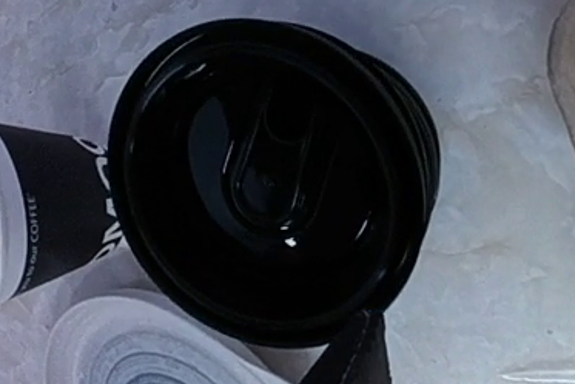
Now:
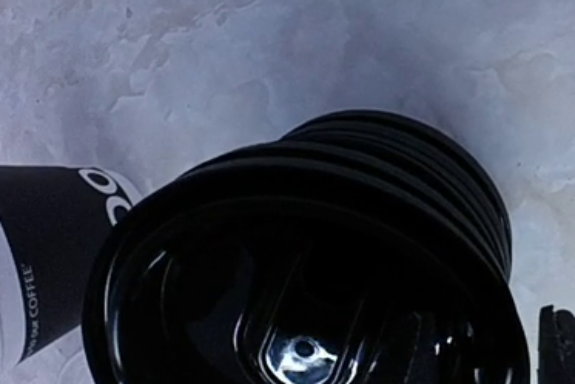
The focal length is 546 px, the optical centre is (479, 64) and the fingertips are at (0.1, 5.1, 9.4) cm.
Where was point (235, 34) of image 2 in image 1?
[205, 15]
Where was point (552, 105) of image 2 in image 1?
[463, 50]
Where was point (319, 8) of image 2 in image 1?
out of view
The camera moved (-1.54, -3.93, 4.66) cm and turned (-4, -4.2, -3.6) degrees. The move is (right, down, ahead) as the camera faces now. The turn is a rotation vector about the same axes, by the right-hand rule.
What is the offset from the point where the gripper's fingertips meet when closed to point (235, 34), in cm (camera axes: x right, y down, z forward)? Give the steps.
Match in image 1: (205, 15)
Lens distortion: too large to triangulate
Estimated depth ≈ 21.9 cm
Right of the camera ≈ -10.5 cm
Down from the camera ≈ -1.3 cm
From the fingertips = (right, down, depth) − fingertips = (-10.5, -1.3, 21.9) − (0.1, 5.1, 9.4) = (-10.6, -6.4, 12.5) cm
Would the fingertips close on that exact spot? no
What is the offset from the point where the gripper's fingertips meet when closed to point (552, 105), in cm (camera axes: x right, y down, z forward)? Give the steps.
Match in image 1: (463, 50)
Lens distortion: small
Corrected for the turn = (463, 50) rotated by (4, 4.2, 3.6) degrees = (505, 12)
Parallax in y = 12 − 105 = -93 px
Pixels from centre = 12 − 64 = -52 px
Depth = (focal length × move down − pixels from centre × move ahead) / parallax = (546 × (-3.93) − (-52) × 4.66) / (-93) = (-2145.78 − (-242.32)) / (-93) = -1903.46 / (-93) = 20.5 cm
Right of the camera = (x − centre x) × depth / focal length = (552 − 479) × 20.5 / 546 = 2.7 cm
Down from the camera = (y − centre y) × depth / focal length = (105 − 64) × 20.5 / 546 = 1.5 cm
From the fingertips = (right, down, depth) − fingertips = (2.7, 1.5, 20.5) − (0.1, 5.1, 9.4) = (2.6, -3.6, 11.1) cm
Would the fingertips close on that exact spot? no
